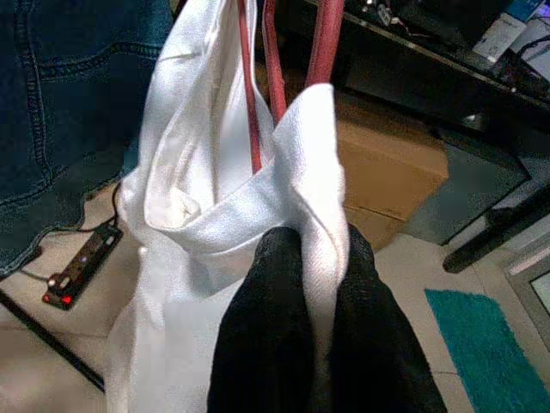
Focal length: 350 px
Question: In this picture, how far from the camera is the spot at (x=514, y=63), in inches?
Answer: It's roughly 32.3 in from the lens.

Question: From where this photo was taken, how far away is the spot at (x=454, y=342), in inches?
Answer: Depth: 42.8 in.

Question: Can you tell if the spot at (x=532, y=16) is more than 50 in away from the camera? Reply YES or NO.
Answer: NO

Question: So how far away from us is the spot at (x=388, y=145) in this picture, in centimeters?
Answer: The spot at (x=388, y=145) sits about 90.0 cm away.

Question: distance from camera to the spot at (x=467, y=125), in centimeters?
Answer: The camera is 111.2 cm from the spot at (x=467, y=125).

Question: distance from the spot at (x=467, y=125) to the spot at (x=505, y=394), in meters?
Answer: My estimate is 0.826 m.

